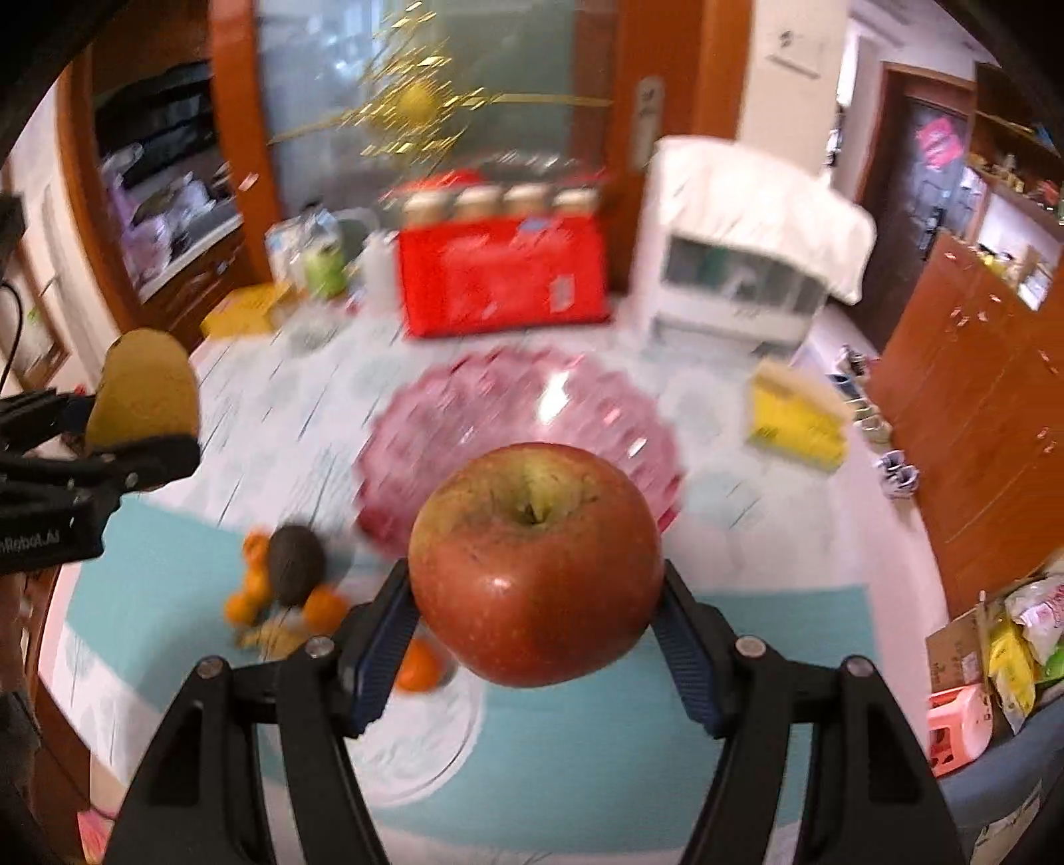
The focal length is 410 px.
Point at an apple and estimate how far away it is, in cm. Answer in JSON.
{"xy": [537, 571], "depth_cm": 8.2}
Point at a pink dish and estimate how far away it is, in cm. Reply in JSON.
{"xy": [463, 410], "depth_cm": 41.6}
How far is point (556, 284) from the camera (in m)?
0.511
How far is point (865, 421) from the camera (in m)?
1.506
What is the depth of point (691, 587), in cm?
33.1
